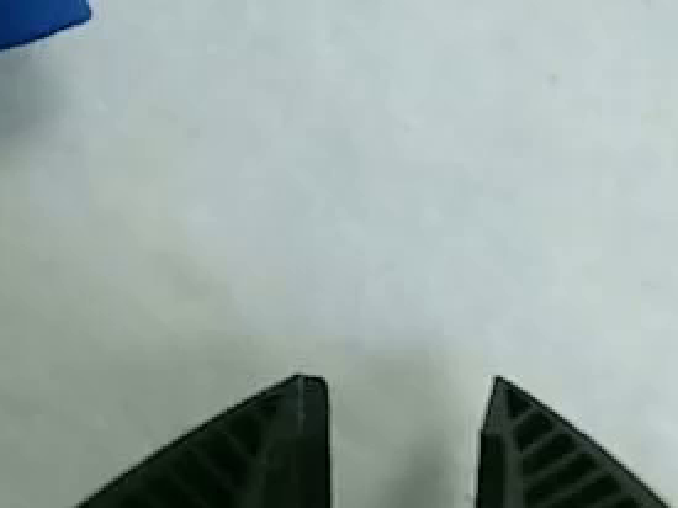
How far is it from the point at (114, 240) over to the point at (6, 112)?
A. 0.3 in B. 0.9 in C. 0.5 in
B. 0.9 in
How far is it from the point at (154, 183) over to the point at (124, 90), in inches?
0.5 in
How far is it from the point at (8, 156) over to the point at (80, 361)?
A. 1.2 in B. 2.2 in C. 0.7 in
A. 1.2 in
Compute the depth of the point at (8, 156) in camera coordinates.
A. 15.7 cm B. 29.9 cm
A. 15.7 cm
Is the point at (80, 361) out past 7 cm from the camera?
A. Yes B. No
A. Yes
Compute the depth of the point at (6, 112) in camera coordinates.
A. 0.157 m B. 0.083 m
A. 0.157 m
